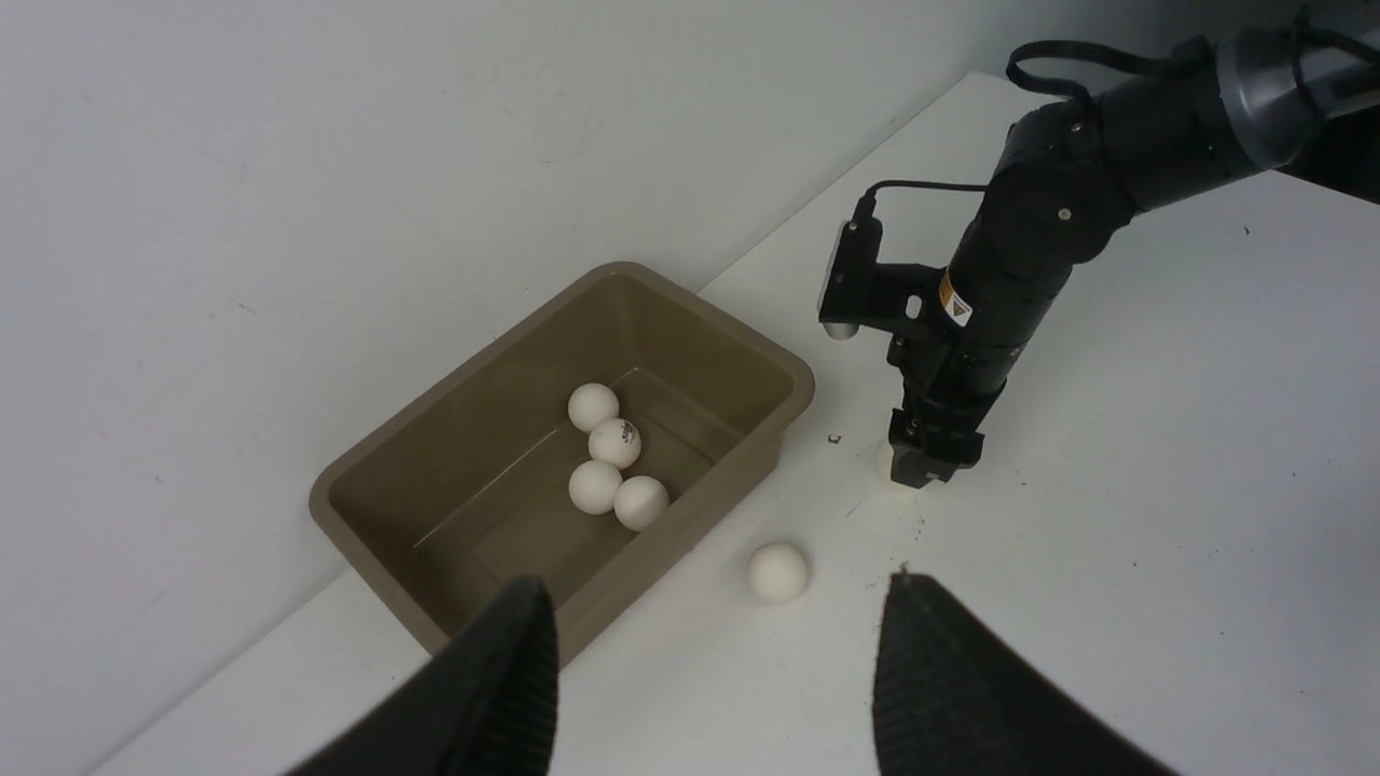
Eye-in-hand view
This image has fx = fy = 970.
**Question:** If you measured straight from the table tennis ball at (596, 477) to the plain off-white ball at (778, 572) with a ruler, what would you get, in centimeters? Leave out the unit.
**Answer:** 15.3

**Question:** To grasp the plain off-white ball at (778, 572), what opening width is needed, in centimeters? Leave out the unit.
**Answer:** 3.8

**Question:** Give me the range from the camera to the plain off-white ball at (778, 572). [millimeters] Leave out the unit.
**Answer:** 625

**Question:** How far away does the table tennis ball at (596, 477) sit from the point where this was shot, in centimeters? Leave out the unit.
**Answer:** 69.5

